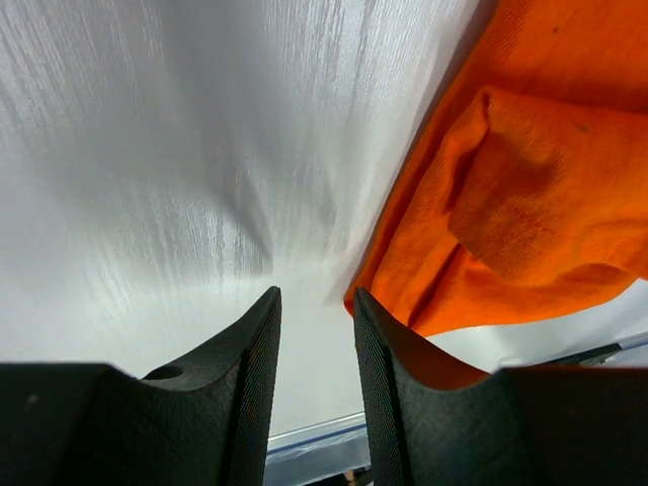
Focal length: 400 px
Input: camera to the point at column 603, row 193 longer than camera to the point at column 400, row 220? Return a boolean.
Output: False
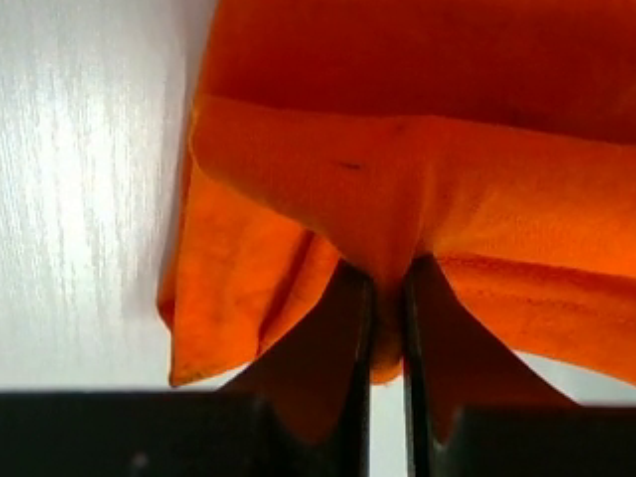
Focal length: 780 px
Input: camera to the point at column 275, row 76 longer than camera to the point at column 159, row 183? Return a boolean.
Output: False
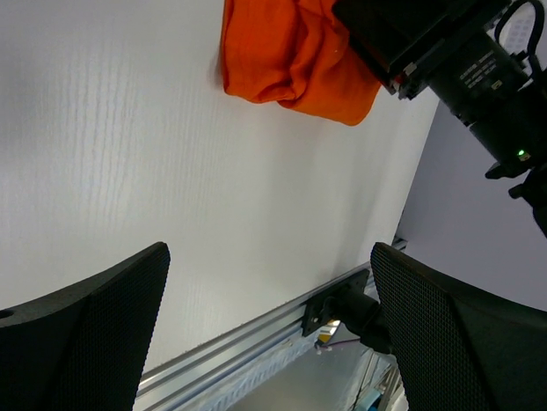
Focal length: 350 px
Input: camera to the point at column 297, row 167 longer than camera to the point at column 200, row 63? Return a boolean.
Output: True
